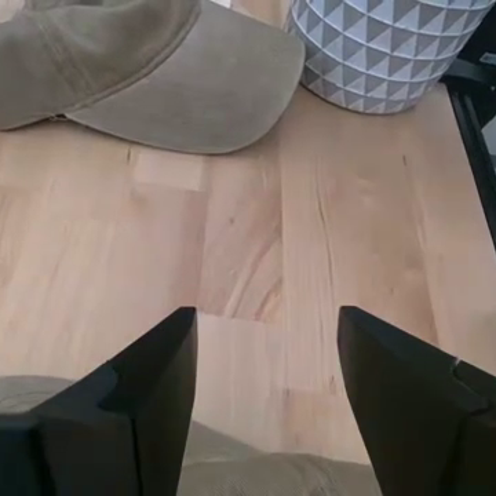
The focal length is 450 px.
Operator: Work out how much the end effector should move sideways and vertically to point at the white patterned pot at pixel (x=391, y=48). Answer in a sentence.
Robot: Pointing the fingers straight at the white patterned pot at pixel (x=391, y=48) calls for a shift of 3.8 inches right and 3.2 inches up.
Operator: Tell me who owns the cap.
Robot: I can't tell who owns the cap from the photo.
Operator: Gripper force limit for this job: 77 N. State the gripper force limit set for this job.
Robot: The gripper force limit is 77 N.
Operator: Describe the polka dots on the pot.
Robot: The pot doesn't have polka dots; it has a pattern of grey and white triangles.
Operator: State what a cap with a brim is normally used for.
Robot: It is normally worn on the head to shade the face and eyes from the sun.
